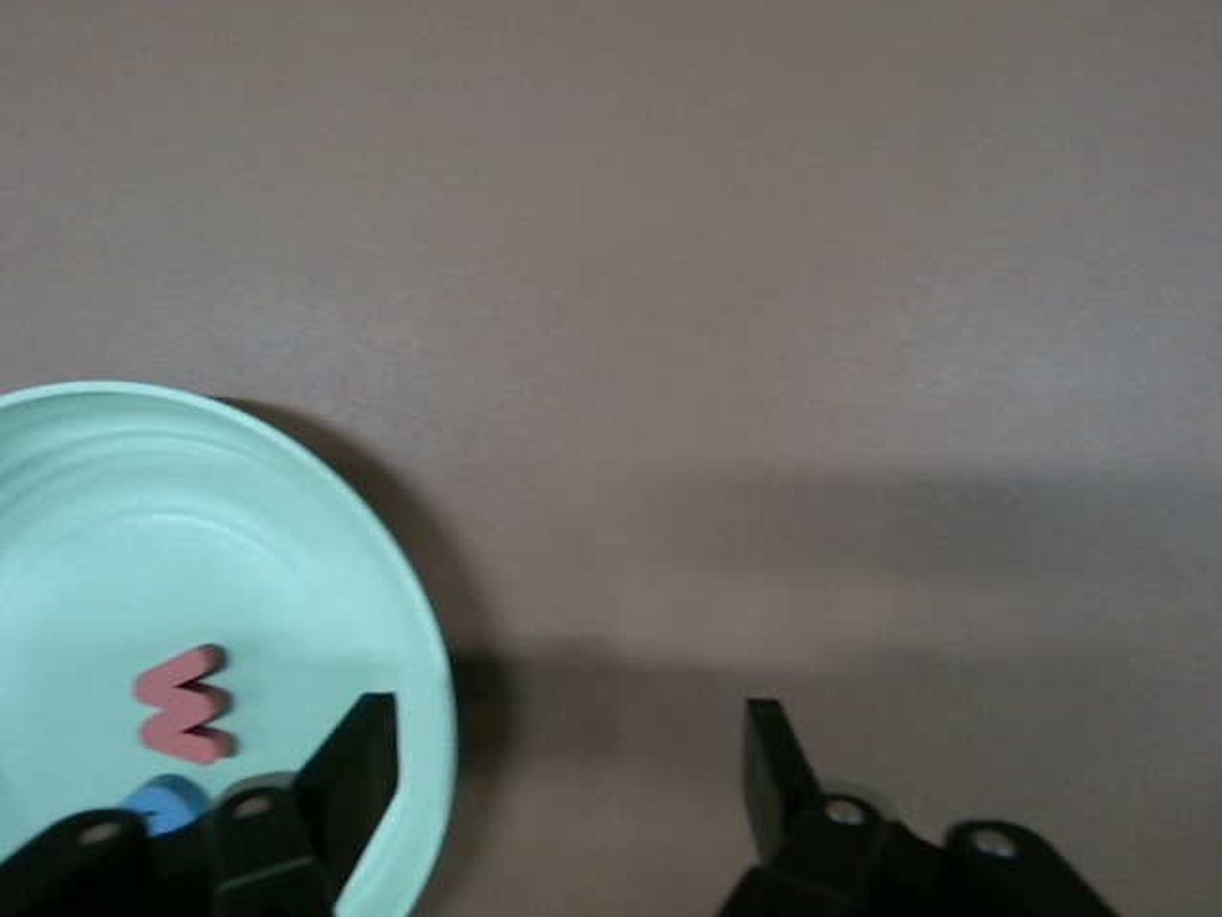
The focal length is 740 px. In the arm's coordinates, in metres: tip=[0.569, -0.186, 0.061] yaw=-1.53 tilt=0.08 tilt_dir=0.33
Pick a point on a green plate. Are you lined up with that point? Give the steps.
Green plate: pixel (172, 526)
Going straight down, the gripper lands at: (589, 665)
Offset right in the image ≈ -0.129 m
Offset up in the image ≈ 0.045 m
Image right, in the arm's axes = (cos(yaw), sin(yaw)) = (cos(-1.53), sin(-1.53)) = (0.041, -0.999)
Image up, in the arm's axes = (-sin(yaw), cos(yaw)) = (0.999, 0.041)
Move = offset right · image right + offset up · image up = -0.129 · (0.041, -0.999) + 0.045 · (0.999, 0.041) = (0.040, 0.131) m
New position = tip + move = (0.569, -0.186) + (0.040, 0.131) = (0.609, -0.055) m
Length of the move = √(0.040² + 0.131²) = 0.137 m
Lined up (within 0.02 m)? 0.137 ≥ 0.02, so no
